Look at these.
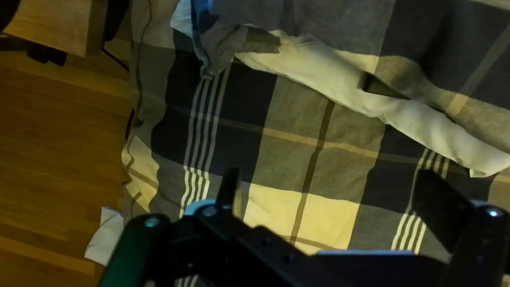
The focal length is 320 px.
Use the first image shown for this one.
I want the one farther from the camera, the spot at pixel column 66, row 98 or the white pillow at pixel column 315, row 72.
the spot at pixel column 66, row 98
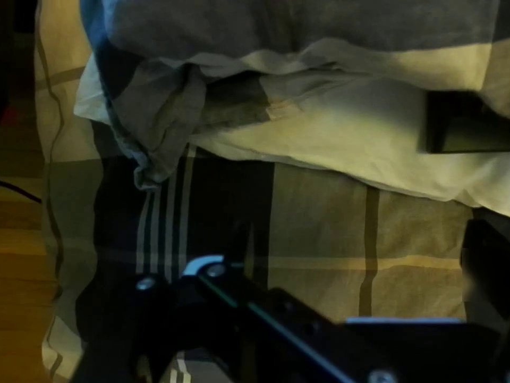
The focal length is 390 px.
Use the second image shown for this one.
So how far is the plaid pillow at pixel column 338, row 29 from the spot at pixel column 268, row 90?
0.096 m
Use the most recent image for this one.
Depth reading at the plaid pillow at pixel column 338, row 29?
0.136 m
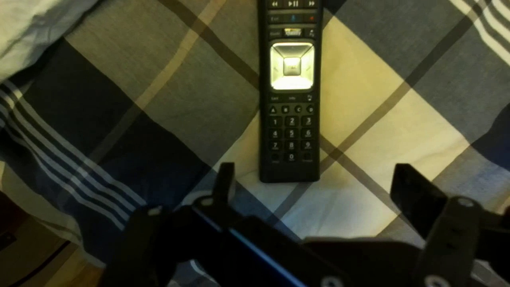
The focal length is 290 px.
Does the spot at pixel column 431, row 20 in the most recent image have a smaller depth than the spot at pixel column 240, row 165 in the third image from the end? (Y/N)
Y
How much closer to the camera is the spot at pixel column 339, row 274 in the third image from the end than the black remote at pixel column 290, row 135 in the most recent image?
0.152 m
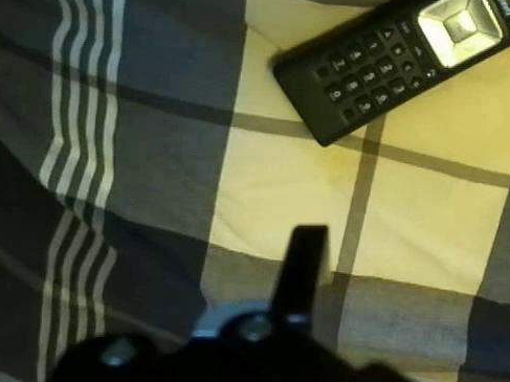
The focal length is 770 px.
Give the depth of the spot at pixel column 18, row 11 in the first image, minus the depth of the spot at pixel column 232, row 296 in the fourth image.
-0.123 m
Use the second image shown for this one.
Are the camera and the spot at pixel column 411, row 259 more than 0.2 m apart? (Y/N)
Y
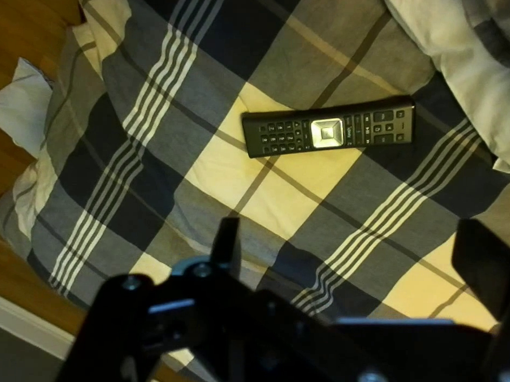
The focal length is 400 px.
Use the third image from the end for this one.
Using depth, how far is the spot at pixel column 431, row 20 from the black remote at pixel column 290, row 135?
0.136 m
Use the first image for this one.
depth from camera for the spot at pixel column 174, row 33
0.442 m
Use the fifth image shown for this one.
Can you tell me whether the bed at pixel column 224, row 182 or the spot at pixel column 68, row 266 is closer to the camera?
the bed at pixel column 224, row 182
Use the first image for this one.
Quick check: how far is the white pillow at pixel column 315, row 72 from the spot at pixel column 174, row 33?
0.205 m
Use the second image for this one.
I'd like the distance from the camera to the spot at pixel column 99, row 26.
0.168 m
